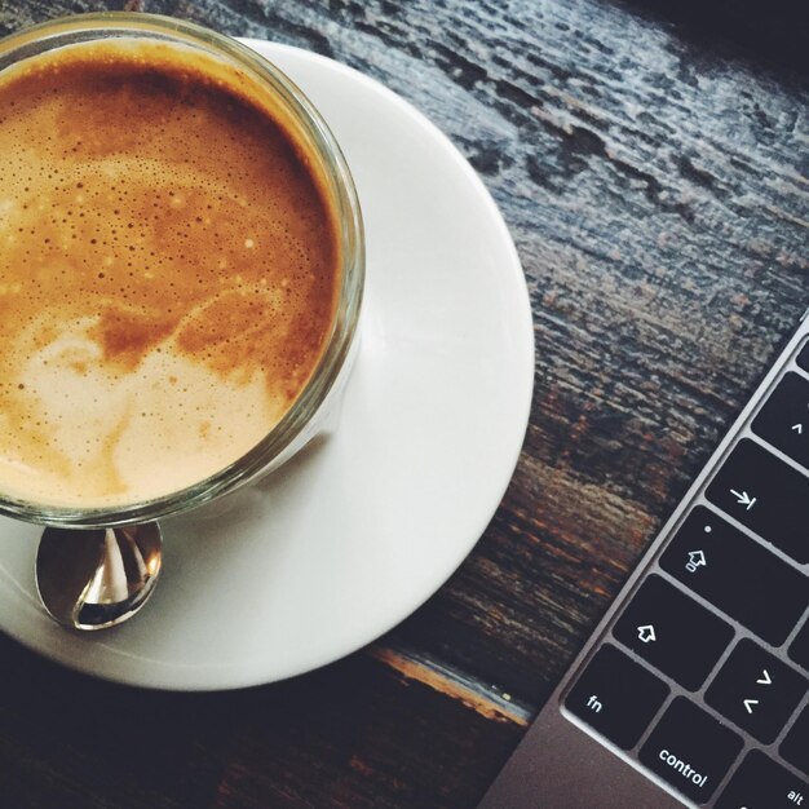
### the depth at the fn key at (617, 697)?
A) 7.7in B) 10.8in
B

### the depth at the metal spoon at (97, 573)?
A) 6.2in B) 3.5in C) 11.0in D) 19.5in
C

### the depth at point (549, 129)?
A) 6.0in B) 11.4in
B

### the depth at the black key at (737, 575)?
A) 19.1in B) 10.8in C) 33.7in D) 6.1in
B

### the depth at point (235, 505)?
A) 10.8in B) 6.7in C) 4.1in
A

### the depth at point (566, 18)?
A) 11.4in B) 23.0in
A

